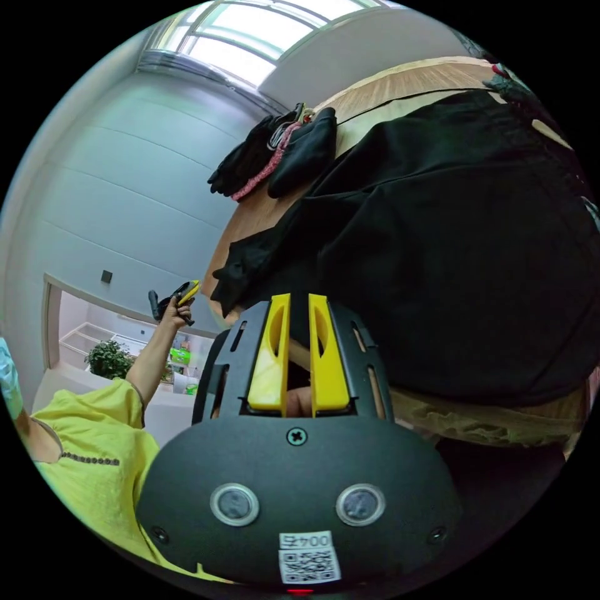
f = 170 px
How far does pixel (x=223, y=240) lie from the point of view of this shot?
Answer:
95.1 cm
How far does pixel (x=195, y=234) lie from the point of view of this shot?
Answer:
136.2 cm
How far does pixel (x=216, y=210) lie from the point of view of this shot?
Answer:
143.9 cm
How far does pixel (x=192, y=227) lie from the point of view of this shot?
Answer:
132.9 cm
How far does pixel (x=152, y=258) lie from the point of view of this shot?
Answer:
114.5 cm
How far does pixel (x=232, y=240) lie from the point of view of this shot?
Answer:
83.1 cm
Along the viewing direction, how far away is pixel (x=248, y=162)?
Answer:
66.4 cm
